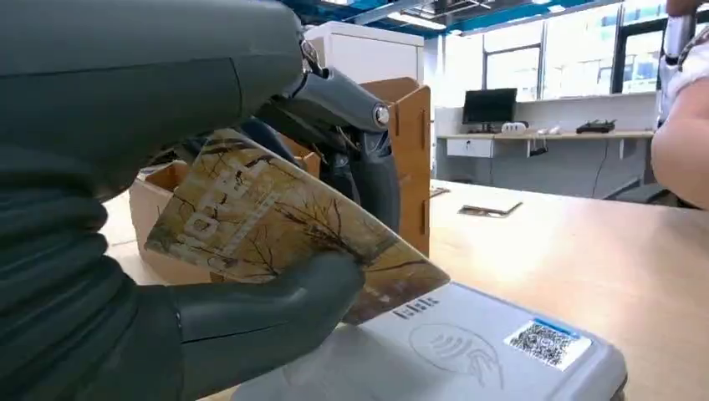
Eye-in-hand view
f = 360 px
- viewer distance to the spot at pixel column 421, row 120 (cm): 26.2
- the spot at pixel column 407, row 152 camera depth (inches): 10.1
